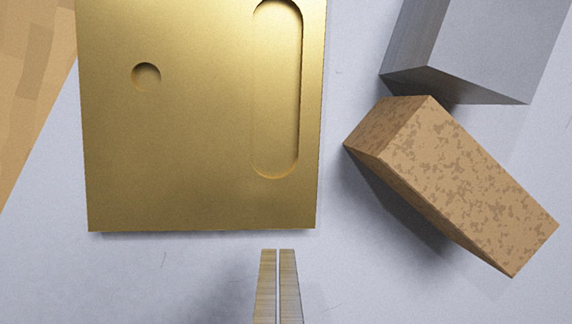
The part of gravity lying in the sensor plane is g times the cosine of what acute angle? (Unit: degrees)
78°
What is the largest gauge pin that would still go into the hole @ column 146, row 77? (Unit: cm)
1.4cm
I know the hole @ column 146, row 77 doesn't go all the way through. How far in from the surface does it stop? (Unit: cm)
0.6cm
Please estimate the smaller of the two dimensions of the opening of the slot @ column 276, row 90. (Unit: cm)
2.5cm
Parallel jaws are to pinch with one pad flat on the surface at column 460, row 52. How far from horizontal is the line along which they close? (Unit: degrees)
90°
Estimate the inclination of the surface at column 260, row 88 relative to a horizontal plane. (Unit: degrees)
0°
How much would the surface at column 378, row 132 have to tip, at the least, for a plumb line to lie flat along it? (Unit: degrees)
0°
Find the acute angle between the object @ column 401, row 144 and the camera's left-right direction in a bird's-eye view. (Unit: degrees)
41°
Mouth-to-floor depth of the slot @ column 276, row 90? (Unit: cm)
0.6cm
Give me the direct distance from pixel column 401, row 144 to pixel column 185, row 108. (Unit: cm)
10.0cm
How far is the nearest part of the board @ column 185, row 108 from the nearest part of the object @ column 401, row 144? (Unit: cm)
1.5cm
